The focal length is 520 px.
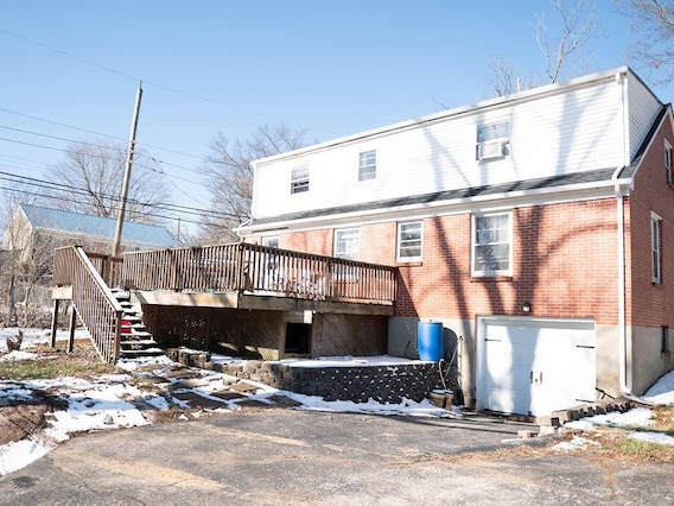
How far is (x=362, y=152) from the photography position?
654 inches

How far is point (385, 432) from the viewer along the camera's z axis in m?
7.88

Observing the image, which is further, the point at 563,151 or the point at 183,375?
the point at 563,151

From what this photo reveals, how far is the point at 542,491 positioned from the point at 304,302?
25.0ft

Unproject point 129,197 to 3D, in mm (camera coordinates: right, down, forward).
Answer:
(-19041, -5069, 47619)

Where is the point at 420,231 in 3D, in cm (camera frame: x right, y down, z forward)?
(231, -61, 1454)

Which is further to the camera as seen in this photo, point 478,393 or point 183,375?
point 478,393

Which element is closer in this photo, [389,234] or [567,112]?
[567,112]

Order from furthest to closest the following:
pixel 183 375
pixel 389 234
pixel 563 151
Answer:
1. pixel 389 234
2. pixel 563 151
3. pixel 183 375

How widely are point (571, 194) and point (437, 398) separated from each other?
556 cm

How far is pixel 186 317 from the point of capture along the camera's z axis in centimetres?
1440

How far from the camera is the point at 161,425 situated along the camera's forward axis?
7496 millimetres

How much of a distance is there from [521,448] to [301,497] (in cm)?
351

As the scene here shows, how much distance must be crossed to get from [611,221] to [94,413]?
10587mm

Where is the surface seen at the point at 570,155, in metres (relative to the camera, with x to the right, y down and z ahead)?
(5.50, -2.31, 12.52)

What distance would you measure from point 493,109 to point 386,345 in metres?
6.97

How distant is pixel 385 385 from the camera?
11596 millimetres

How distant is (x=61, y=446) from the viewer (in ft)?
20.3

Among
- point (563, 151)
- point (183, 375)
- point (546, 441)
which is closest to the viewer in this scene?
point (546, 441)

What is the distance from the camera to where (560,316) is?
11.8 m

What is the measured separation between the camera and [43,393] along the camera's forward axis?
26.4 feet

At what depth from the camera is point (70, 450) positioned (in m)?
6.01

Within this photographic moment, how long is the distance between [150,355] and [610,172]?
11070 mm
